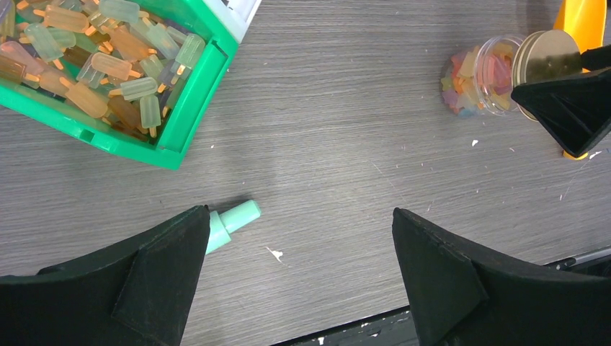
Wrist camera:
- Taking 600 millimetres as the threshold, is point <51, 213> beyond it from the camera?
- no
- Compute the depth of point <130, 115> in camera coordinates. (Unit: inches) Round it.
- That's 10 inches.
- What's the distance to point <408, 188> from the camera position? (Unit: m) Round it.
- Roughly 0.37 metres.
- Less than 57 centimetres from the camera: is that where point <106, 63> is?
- yes
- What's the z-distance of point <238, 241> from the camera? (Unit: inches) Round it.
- 12 inches, roughly.
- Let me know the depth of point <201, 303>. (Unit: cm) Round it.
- Maybe 31 centimetres.
